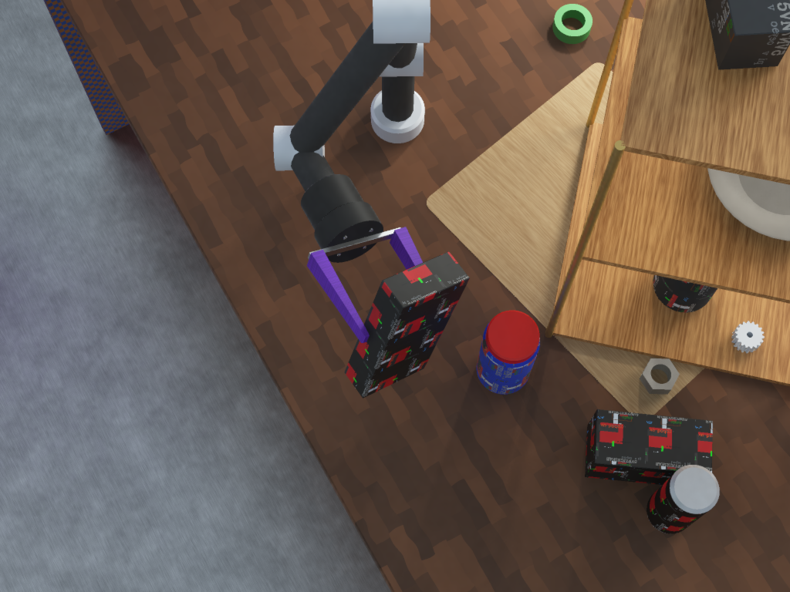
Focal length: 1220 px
The camera depth at the jar at (508, 351) is 1.35 metres.
The distance between the camera and the spot at (754, 425) comes out to 1.46 metres.
Between the nut at (665, 368) and the spot at (774, 209), the one that comes first in depth is the spot at (774, 209).
From the lens, the box at (645, 445) is about 1.38 metres away.
From where the picture was taken, the spot at (416, 115) is about 1.57 metres away.
The picture puts the spot at (774, 187) at a depth of 1.29 metres.
As the crow flies, the nut at (665, 368) to the jar at (508, 351) is 0.23 metres.
